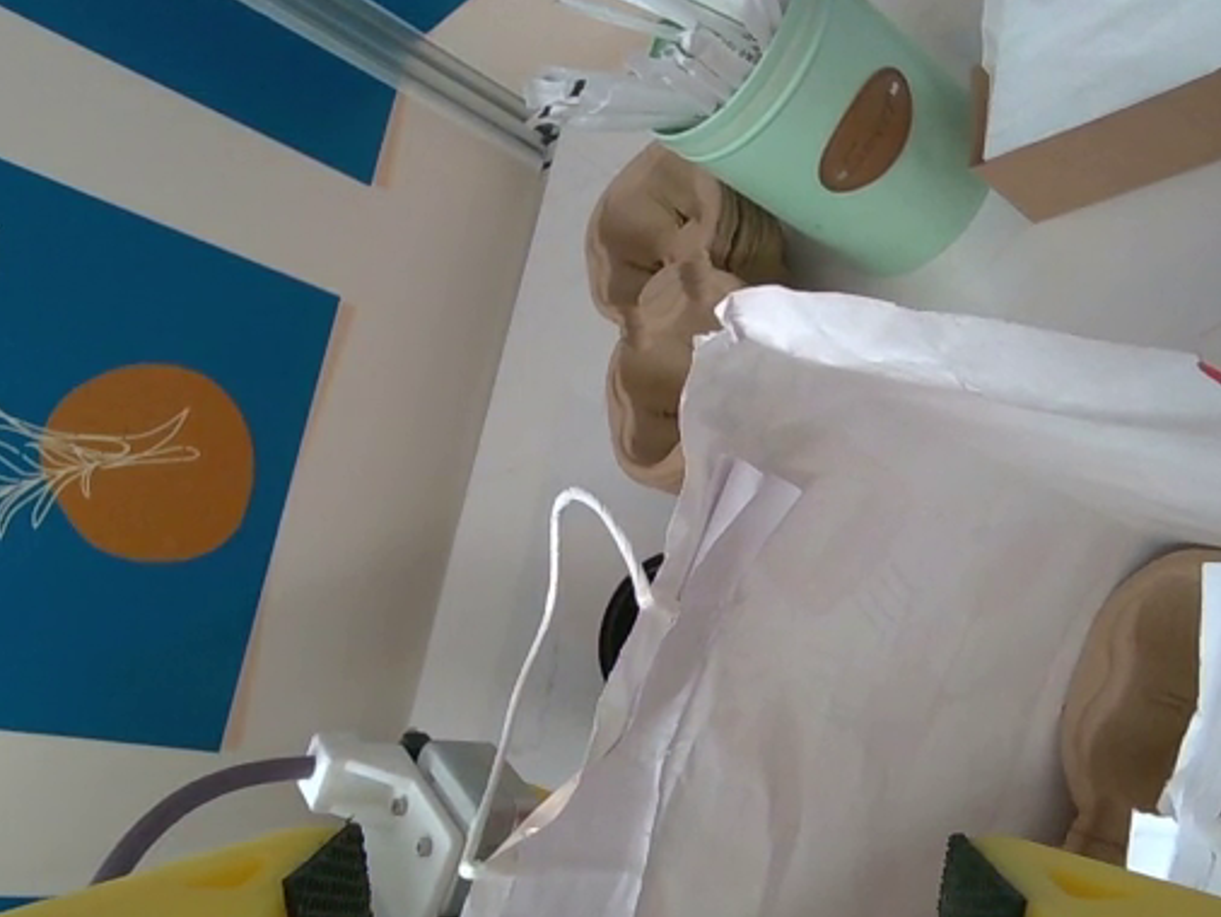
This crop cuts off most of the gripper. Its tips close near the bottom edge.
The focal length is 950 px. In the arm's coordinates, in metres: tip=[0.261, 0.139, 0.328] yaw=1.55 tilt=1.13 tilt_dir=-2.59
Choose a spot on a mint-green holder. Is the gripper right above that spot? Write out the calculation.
Mint-green holder: at (761, 145)
Going straight down, the gripper lands: right of the image
Offset right in the image ≈ -0.140 m
Offset up in the image ≈ 0.325 m
Image right, in the arm's axes = (cos(yaw), sin(yaw)) = (cos(1.55), sin(1.55)) = (0.021, 1.000)
Image up, in the arm's axes = (-sin(yaw), cos(yaw)) = (-1.000, 0.021)
Move = offset right × image right + offset up × image up = -0.140 × (0.021, 1.000) + 0.325 × (-1.000, 0.021) = (-0.328, -0.133) m
Target = tip + move = (0.261, 0.139) + (-0.328, -0.133) = (-0.067, 0.006) m
Distance to move = √((-0.328)² + (-0.133)²) = 0.354 m
Lined up (within 0.02 m)? 0.354 ≥ 0.02, so no
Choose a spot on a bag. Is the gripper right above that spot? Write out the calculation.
Bag: at (922, 495)
Going straight down, the gripper lands: right of the image
Offset right in the image ≈ -0.056 m
Offset up in the image ≈ 0.108 m
Image right, in the arm's axes = (cos(yaw), sin(yaw)) = (cos(1.55), sin(1.55)) = (0.021, 1.000)
Image up, in the arm's axes = (-sin(yaw), cos(yaw)) = (-1.000, 0.021)
Move = offset right × image right + offset up × image up = -0.056 × (0.021, 1.000) + 0.108 × (-1.000, 0.021) = (-0.109, -0.054) m
Target = tip + move = (0.261, 0.139) + (-0.109, -0.054) = (0.152, 0.085) m
Distance to move = √((-0.109)² + (-0.054)²) = 0.122 m
Lined up (within 0.02 m)? 0.122 ≥ 0.02, so no
